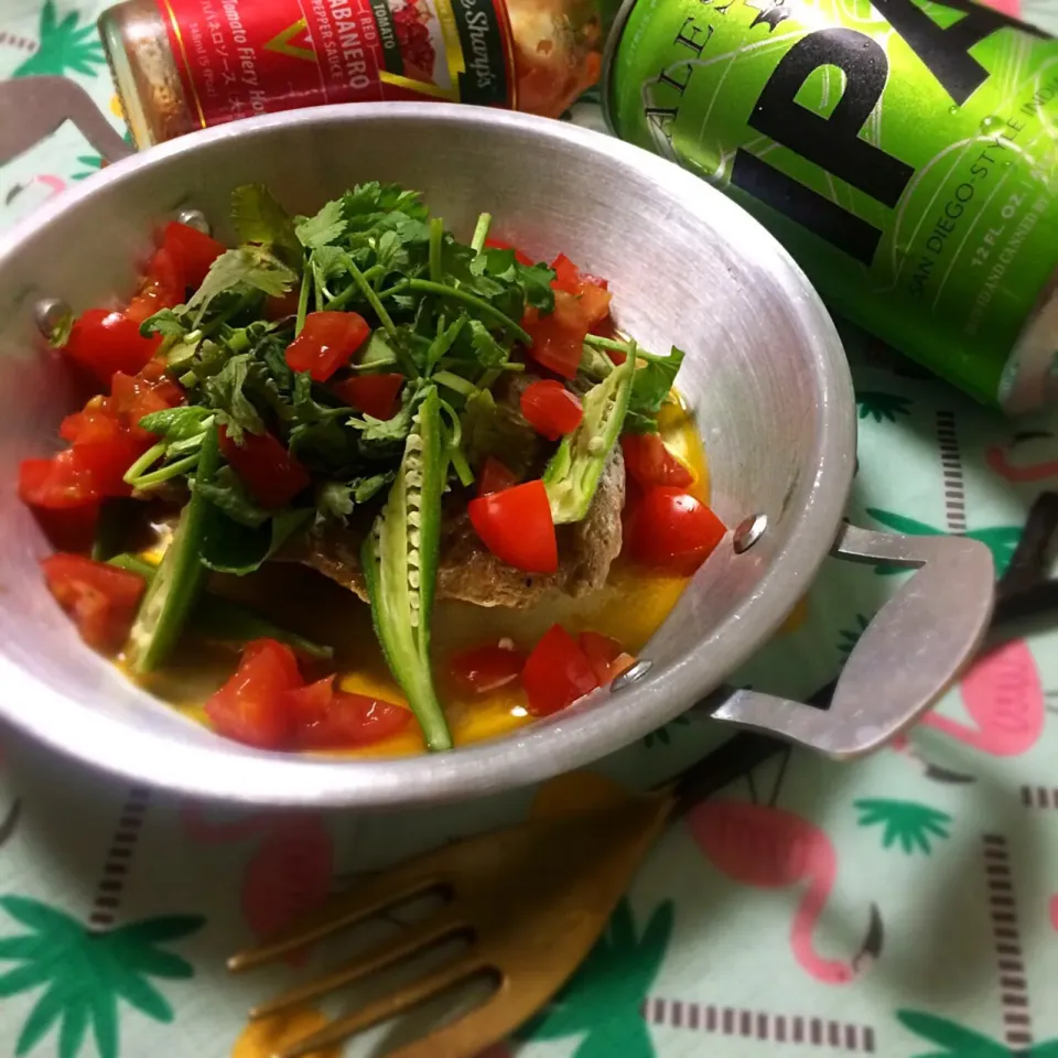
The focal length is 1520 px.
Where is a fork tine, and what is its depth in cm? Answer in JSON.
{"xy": [367, 963], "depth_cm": 26.9}
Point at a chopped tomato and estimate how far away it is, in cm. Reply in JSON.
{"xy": [258, 697], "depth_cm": 29.5}
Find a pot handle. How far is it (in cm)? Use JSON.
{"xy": [886, 648], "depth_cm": 26.1}
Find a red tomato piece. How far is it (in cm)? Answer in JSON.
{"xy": [354, 723], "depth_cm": 30.2}
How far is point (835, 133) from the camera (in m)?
0.343
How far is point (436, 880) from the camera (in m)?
0.279
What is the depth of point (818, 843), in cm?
29.0
